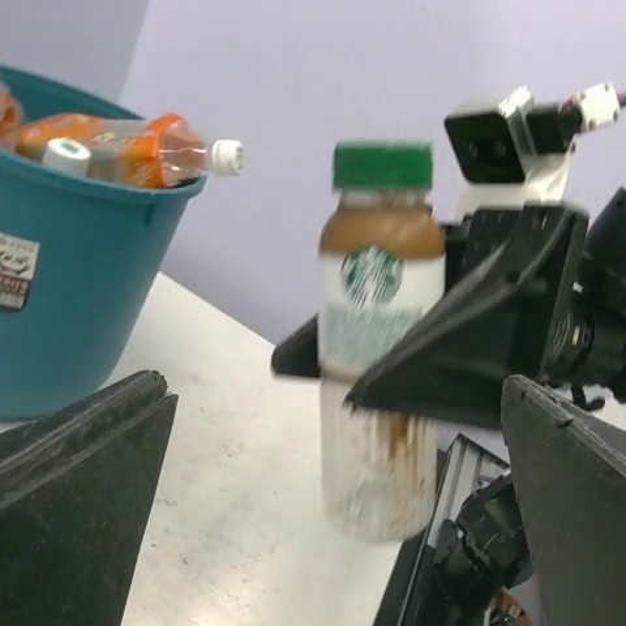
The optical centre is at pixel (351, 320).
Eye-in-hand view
Prompt: Using the camera's axis convention (x forward, y left, z up), give the vector in cm that goes from the gripper's fingertips to the label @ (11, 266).
Response: 27.3, 25.2, 5.7

